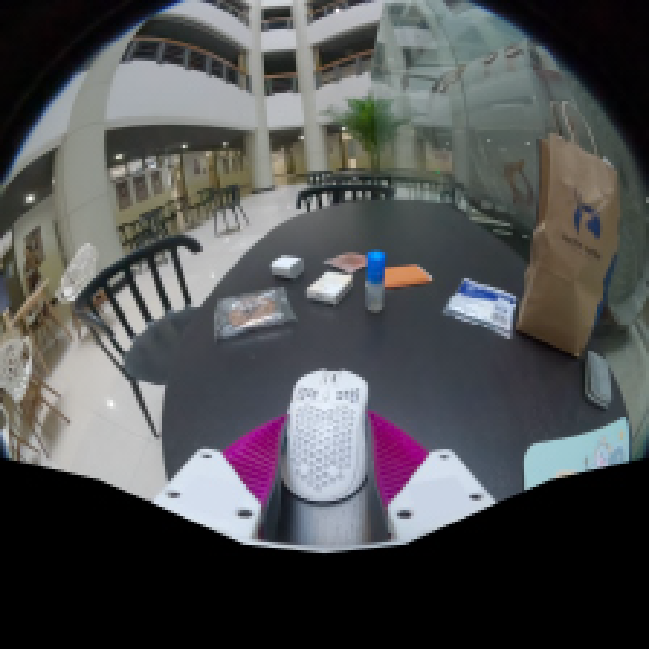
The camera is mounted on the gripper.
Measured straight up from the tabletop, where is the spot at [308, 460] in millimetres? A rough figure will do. 55 mm
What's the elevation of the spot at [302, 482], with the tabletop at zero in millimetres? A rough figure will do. 48 mm
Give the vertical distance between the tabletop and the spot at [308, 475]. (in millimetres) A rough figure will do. 51 mm
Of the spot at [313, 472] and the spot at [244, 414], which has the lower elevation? The spot at [244, 414]
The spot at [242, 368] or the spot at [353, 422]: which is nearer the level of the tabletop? The spot at [242, 368]
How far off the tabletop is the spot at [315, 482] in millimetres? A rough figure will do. 48 mm
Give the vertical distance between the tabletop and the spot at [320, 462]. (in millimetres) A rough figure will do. 55 mm
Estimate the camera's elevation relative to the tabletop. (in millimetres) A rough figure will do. 195 mm
